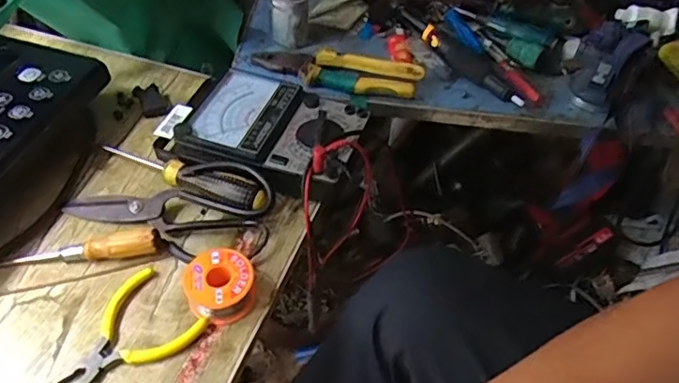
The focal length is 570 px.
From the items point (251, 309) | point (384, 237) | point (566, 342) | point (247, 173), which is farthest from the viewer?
point (384, 237)

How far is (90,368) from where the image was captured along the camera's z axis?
420mm

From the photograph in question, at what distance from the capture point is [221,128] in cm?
54.8

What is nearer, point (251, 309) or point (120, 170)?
point (251, 309)

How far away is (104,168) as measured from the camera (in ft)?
1.852

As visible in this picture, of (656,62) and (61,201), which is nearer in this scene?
(61,201)

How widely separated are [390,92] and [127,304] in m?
0.361

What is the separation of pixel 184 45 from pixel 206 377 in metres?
0.469

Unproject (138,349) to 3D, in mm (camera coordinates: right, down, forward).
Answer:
(-151, 119, 430)

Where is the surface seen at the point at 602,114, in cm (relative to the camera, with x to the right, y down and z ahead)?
(30.4, -8.8, 65.9)

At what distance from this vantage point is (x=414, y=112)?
0.661 m

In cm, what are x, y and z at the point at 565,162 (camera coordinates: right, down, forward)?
(39.5, -5.0, 100.1)

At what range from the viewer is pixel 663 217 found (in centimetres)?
95.6

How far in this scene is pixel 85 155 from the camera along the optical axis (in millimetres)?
570

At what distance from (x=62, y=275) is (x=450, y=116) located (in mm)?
438

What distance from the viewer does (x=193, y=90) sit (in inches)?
24.98

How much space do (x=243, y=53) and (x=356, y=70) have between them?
142mm

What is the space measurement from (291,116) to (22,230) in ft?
0.875

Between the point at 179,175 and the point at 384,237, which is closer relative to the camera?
the point at 179,175

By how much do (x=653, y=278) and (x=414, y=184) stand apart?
381 mm

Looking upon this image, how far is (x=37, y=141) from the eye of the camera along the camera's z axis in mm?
520

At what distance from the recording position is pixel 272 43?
72.2 cm

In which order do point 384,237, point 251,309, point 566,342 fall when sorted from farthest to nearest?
point 384,237
point 251,309
point 566,342
